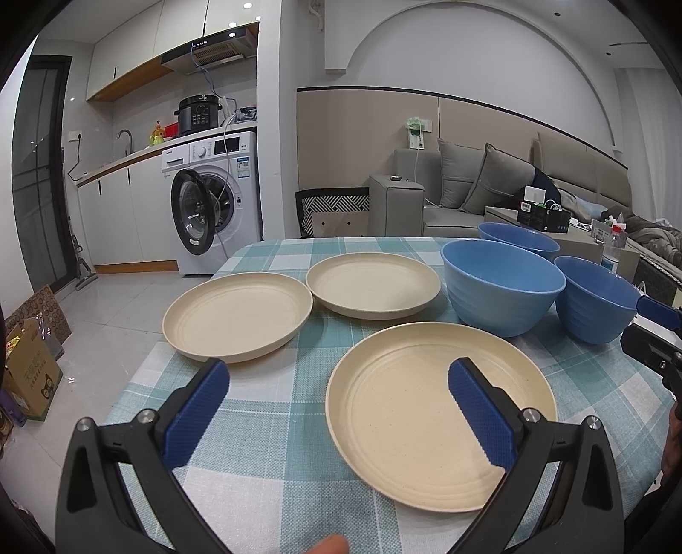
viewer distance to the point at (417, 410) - 19.1cm
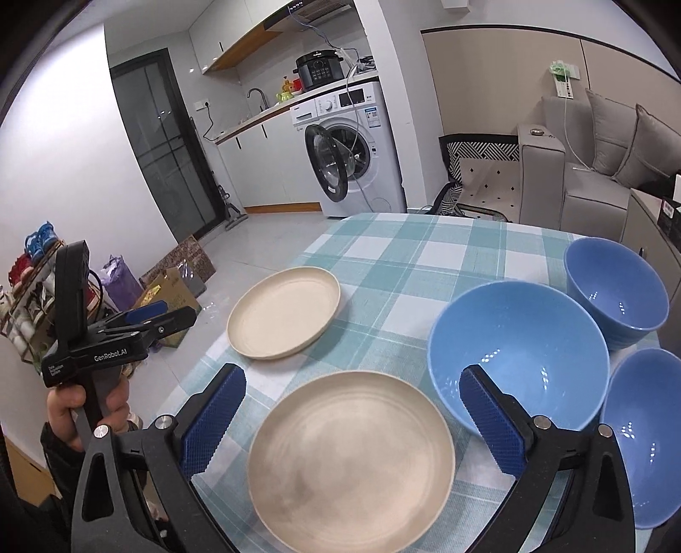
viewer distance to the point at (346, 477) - 20.4cm
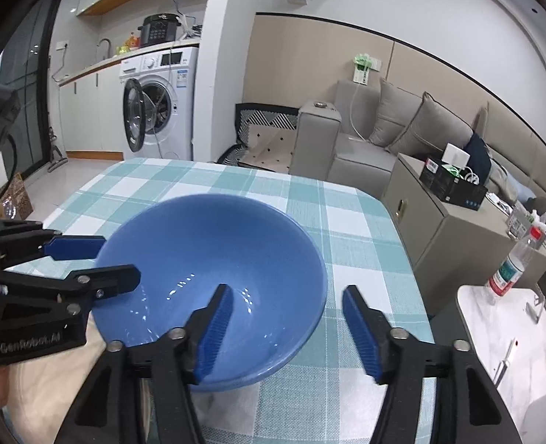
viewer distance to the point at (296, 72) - 139.5cm
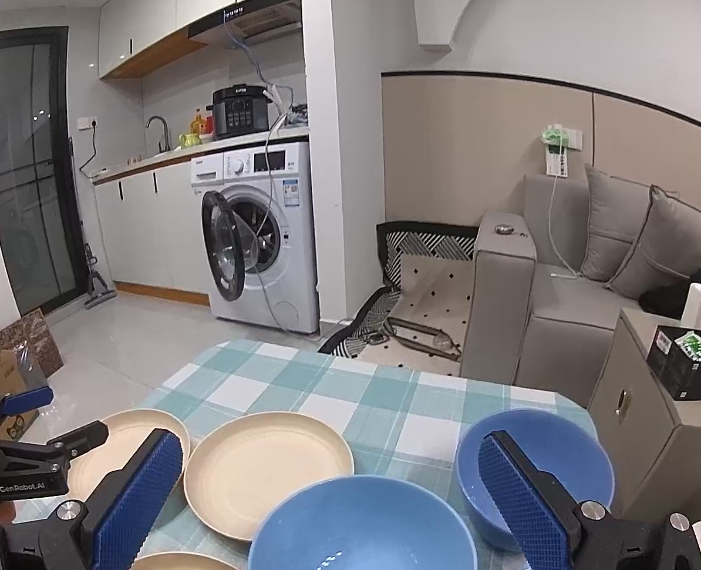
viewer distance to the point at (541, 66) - 130.0cm
